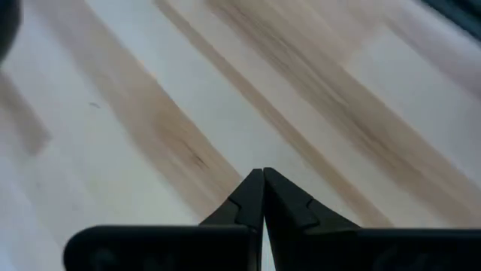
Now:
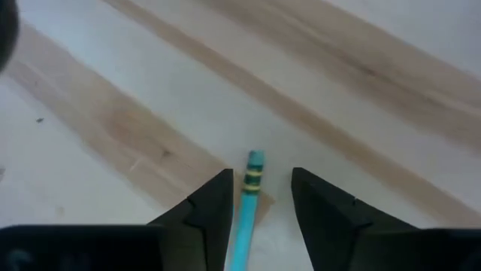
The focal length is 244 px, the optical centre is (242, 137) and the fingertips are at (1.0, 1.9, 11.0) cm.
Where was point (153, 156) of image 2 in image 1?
[183, 158]
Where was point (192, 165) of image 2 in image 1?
[213, 170]
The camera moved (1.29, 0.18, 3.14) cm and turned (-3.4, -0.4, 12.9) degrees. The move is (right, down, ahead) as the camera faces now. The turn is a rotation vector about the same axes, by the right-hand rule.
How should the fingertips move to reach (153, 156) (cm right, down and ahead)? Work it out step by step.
In image 1: (183, 158)
Lens distortion: small
Without the rotation = (183, 158) rotated by (3.4, 0.4, -12.9) degrees = (190, 156)
Shift in x = 190 - 153 = 37 px
Pixels from centre = 190 - 242 = -52 px
Depth = (focal length · move right - pixels from centre · move ahead) / shift = (244 · 1.29 - (-52) · 3.14) / 37 = (314.76 - (-163.28)) / 37 = 478.04 / 37 = 12.9 cm
Right of the camera = (x - centre x) · depth / focal length = (153 - 242) · 12.9 / 244 = -4.7 cm
Down from the camera = (y - centre y) · depth / focal length = (156 - 137) · 12.9 / 244 = 1.0 cm
From the fingertips = (right, down, depth) - fingertips = (-4.7, 1.0, 12.9) - (1.0, 1.9, 11.0) = (-5.7, -0.9, 1.9) cm
Between the fingers? no
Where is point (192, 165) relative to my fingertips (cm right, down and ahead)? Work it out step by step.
In image 1: (213, 170)
Lens distortion: small
Without the rotation = (213, 170) rotated by (3.4, 0.4, -12.9) degrees = (221, 161)
Shift in x = 221 - 192 = 29 px
Pixels from centre = 221 - 242 = -21 px
Depth = (focal length · move right - pixels from centre · move ahead) / shift = (244 · 1.29 - (-21) · 3.14) / 29 = (314.76 - (-65.94)) / 29 = 380.7 / 29 = 13.1 cm
Right of the camera = (x - centre x) · depth / focal length = (192 - 242) · 13.1 / 244 = -2.7 cm
Down from the camera = (y - centre y) · depth / focal length = (165 - 137) · 13.1 / 244 = 1.5 cm
From the fingertips = (right, down, depth) - fingertips = (-2.7, 1.5, 13.1) - (1.0, 1.9, 11.0) = (-3.7, -0.4, 2.1) cm
Between the fingers? no
